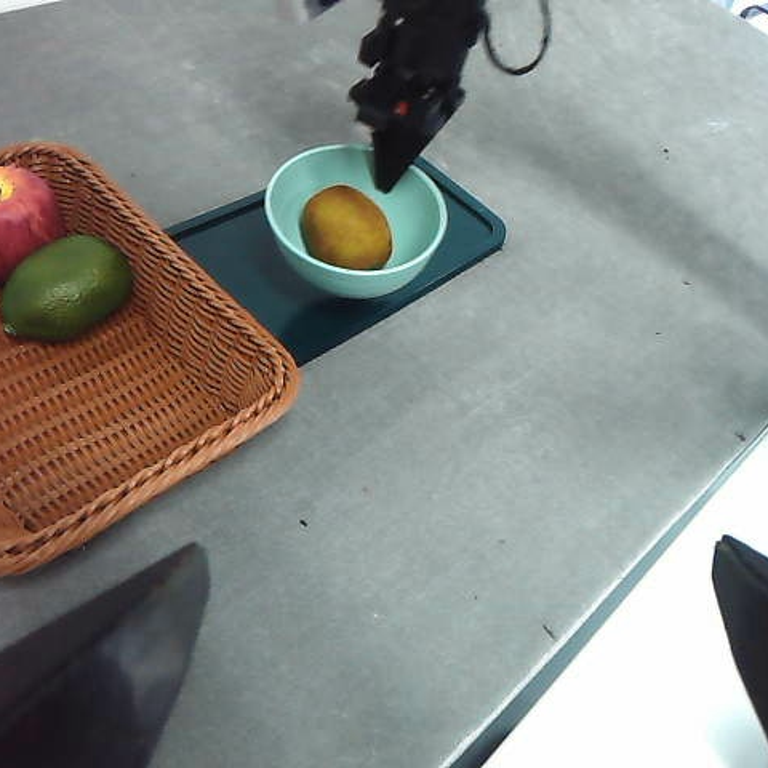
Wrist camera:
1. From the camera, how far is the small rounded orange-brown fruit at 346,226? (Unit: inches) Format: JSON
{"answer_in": 20.7}
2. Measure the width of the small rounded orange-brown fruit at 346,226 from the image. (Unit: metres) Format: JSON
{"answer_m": 0.064}
